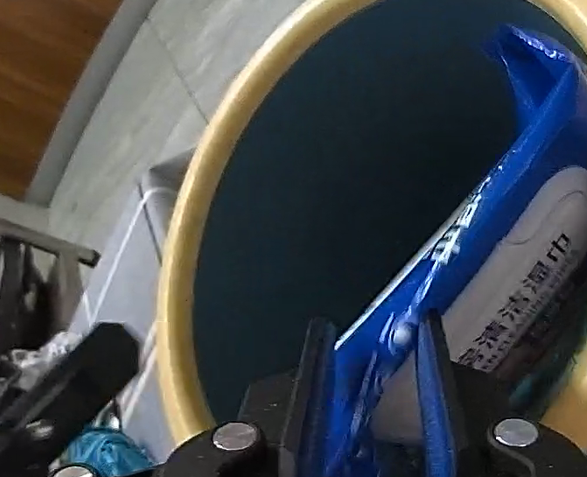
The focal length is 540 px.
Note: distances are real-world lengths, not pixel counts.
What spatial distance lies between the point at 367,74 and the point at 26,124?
5.528ft

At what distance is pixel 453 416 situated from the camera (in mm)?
81

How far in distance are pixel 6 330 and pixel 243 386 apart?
0.92 meters

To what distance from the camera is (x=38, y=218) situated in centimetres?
176.5

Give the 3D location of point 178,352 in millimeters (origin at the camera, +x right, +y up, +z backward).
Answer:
(-60, -58, -269)

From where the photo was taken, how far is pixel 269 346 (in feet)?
0.99

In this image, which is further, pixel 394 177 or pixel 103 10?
pixel 103 10

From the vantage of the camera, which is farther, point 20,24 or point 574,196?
point 20,24

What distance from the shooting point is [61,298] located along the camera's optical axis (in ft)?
3.29

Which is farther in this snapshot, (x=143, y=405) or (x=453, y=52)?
(x=143, y=405)

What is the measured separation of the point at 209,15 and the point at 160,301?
1.03m

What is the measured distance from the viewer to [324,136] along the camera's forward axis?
12.16 inches

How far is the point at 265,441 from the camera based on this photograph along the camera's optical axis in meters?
0.08

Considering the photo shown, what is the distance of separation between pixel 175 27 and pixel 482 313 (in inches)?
54.08

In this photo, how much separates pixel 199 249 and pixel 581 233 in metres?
0.22

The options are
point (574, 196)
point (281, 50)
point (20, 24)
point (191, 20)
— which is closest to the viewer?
point (574, 196)

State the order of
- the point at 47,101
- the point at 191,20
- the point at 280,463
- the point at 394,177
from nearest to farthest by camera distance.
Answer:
the point at 280,463
the point at 394,177
the point at 191,20
the point at 47,101

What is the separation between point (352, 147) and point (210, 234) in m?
0.10

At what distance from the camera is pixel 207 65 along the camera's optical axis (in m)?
1.05

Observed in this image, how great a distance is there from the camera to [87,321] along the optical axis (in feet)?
1.61

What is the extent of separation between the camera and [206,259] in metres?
0.30

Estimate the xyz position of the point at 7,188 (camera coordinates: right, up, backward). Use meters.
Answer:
(-1.035, 0.157, -1.735)

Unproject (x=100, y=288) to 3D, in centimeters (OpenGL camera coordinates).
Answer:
(-18.1, -4.8, -47.9)
